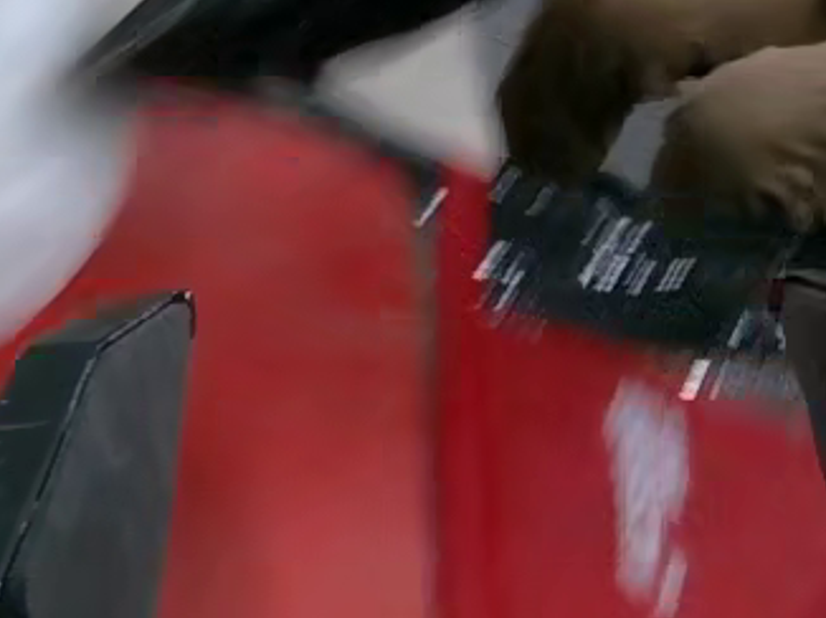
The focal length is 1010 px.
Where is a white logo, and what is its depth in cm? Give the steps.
Pixel: (647, 533)
Endpoints: (616, 500), (685, 500)
Apparent size = 685 - 616 = 69 px
Actual size ~ 1.4 cm
Distance from the camera = focal length * actual size / apparent size = 1010 * 1.4 / 69 = 20.5 cm
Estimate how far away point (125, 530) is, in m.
0.077
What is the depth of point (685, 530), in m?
0.196
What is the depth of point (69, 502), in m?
0.067
